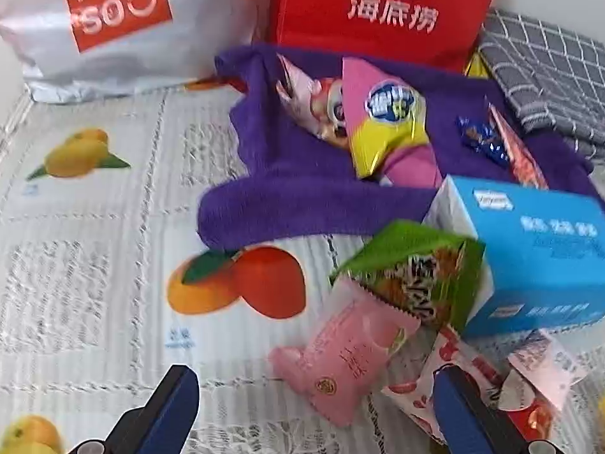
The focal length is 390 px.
- Which border of the image, right or left, is farther from the blue box at (558, 268)?
- Left.
- Sliding the camera sideways to get the grey checked cloth at (558, 78) out of the shot quickest, which way should it move, right or left?
- Left.
- After a quarter turn to the left, which edge would the blue box at (558, 268) be closer to, the top or bottom?
- Top.
